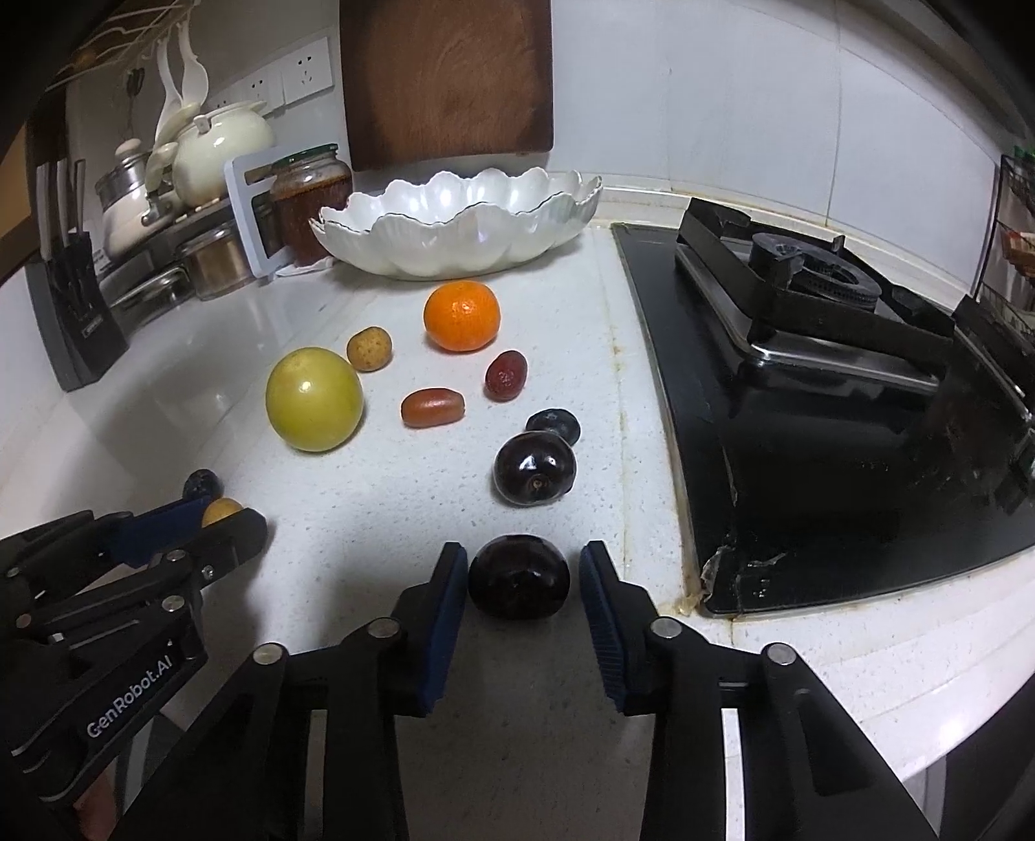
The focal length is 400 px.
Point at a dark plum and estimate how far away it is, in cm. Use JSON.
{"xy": [519, 576], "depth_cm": 10.6}
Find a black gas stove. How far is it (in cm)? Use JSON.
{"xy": [853, 424], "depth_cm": 16.5}
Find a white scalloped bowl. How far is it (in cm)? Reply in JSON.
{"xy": [444, 229], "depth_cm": 24.4}
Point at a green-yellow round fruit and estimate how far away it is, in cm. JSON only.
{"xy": [314, 393], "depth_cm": 15.3}
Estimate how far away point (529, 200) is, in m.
0.416
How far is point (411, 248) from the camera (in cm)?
25.9
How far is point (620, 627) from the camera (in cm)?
8.0
